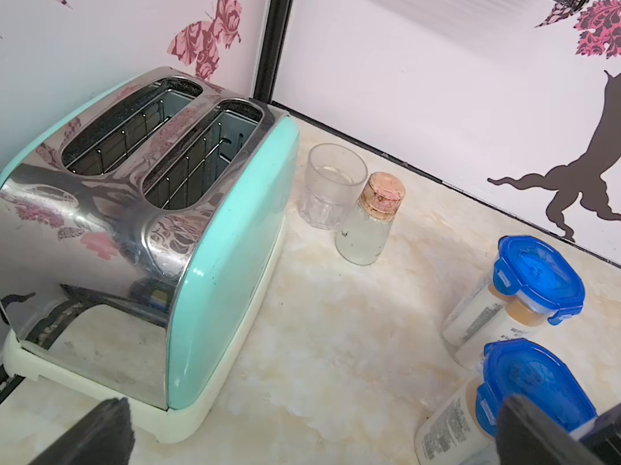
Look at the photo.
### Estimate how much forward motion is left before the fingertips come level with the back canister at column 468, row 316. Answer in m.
0.273m

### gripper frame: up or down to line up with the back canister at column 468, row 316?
down

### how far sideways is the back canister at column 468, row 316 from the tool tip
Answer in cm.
right 17.9cm

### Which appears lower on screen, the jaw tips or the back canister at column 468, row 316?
the jaw tips

